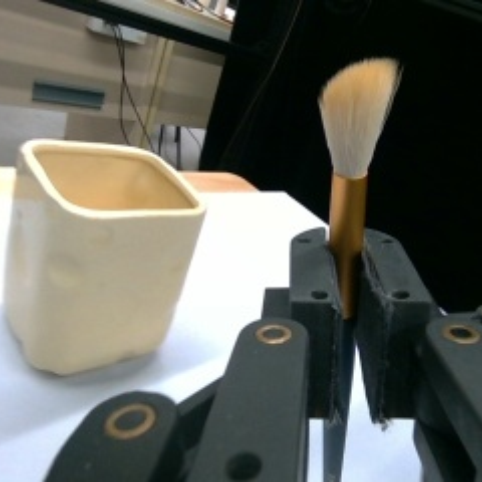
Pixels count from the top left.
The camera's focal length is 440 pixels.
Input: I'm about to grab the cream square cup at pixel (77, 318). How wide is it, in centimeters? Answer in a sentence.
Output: The cream square cup at pixel (77, 318) measures 9.6 cm across.
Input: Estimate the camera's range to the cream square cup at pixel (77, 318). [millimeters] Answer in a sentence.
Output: The depth of the cream square cup at pixel (77, 318) is 218 mm.
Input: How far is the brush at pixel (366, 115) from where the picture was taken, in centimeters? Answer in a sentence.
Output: Looking through the camera, the brush at pixel (366, 115) is about 8.6 cm away.
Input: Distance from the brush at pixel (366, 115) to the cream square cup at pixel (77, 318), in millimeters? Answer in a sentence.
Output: Measured in 3D, the distance from the cream square cup at pixel (77, 318) to the brush at pixel (366, 115) is 192 mm.
